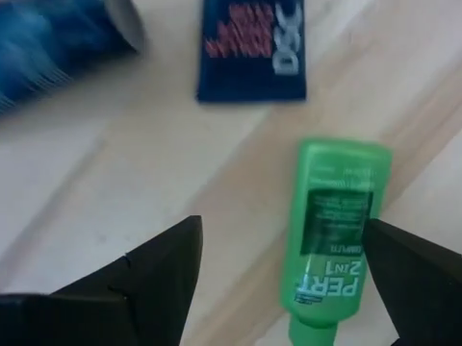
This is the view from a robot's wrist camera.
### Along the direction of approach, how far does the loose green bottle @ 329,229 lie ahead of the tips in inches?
Approx. 0.7 inches

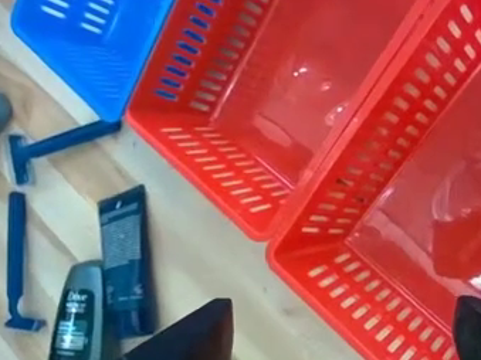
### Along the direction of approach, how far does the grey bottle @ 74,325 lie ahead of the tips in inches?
Approx. 7.2 inches

